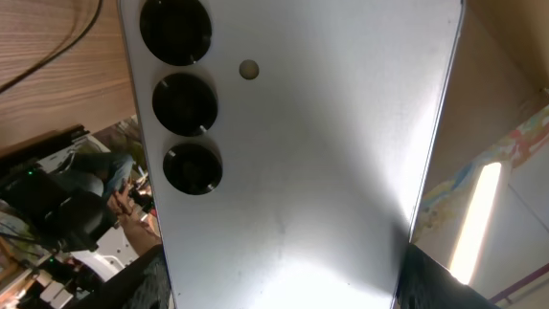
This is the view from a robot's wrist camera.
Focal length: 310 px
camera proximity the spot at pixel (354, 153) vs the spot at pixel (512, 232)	the spot at pixel (354, 153)
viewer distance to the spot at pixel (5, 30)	27.4 centimetres
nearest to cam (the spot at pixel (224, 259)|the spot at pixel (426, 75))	the spot at pixel (426, 75)
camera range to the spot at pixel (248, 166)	8.2 centimetres
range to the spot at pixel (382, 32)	6.9 centimetres
